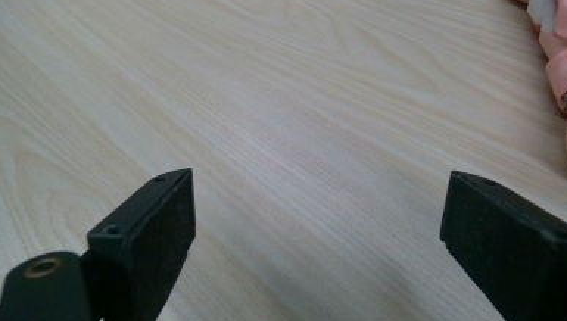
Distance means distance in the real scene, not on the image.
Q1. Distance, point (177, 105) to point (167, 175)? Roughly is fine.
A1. 95 mm

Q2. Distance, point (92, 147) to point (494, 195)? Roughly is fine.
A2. 176 mm

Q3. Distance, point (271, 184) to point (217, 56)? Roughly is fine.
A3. 96 mm

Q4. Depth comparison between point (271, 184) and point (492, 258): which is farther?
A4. point (271, 184)

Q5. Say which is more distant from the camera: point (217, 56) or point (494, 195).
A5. point (217, 56)

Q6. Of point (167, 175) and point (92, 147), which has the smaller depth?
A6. point (167, 175)

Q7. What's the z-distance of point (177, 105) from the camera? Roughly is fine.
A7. 177 mm

